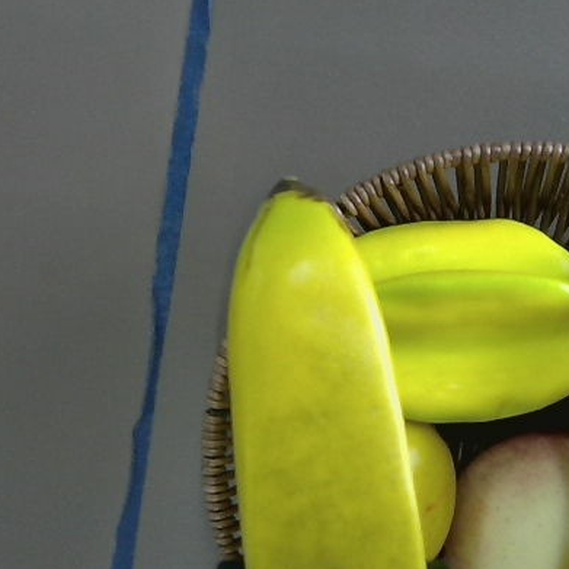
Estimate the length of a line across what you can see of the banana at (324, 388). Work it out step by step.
Real size ≈ 3.2 cm
Edge pixels: (232, 402), (392, 379)
Size in the image = √((392 - 232)² + (402 - 379)²) = 162 px
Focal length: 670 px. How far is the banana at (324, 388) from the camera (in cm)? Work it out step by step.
Depth = focal length × real size / size in the image = 670 × 3.2 / 162 = 13.2 cm
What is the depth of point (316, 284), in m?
0.13
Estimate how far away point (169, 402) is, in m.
0.30
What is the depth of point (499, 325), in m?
0.21
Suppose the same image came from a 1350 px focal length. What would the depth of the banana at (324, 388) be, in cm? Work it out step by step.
Depth = focal length × real size / size in the image = 1350 × 3.2 / 162 = 26.7 cm
